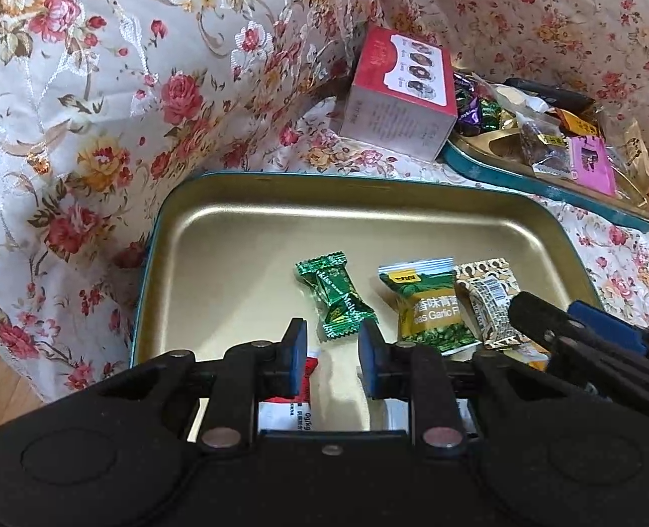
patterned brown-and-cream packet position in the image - <488, 299>
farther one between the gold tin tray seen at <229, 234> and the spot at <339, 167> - The spot at <339, 167>
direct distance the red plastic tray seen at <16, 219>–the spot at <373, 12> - Red plastic tray not found
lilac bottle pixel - No lilac bottle in view
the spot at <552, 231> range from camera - 27.7 centimeters
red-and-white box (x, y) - <400, 108>
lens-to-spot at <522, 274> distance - 27.5 centimeters
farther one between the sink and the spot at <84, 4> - Not in frame
